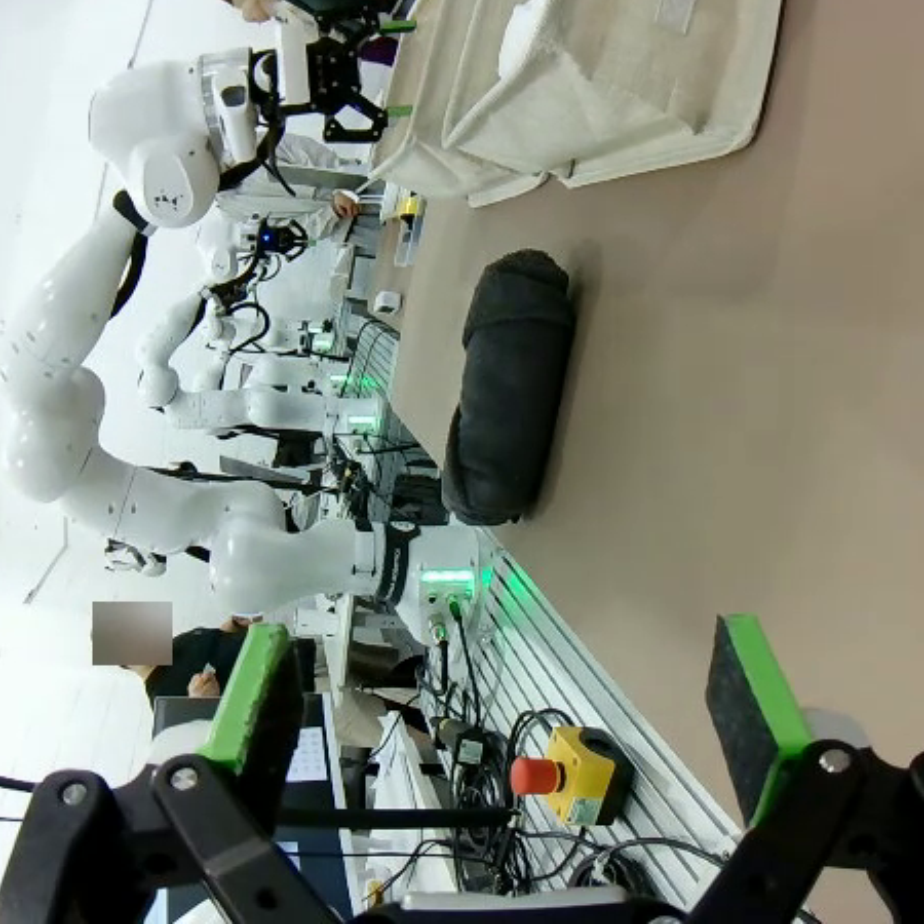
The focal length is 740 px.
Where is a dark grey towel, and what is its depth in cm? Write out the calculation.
Location: (512, 389)
Edge pixels: (490, 523), (531, 249)
Span in pixels = sqrt((531 - 490)^2 + (523 - 249)^2) = 277 px
True span ≈ 21.3 cm
Distance = focal length * true span / span in pixels = 740 * 21.3 / 277 = 56.9 cm
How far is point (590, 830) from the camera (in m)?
0.703
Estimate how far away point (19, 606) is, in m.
4.208
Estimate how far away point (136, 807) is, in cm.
9.3
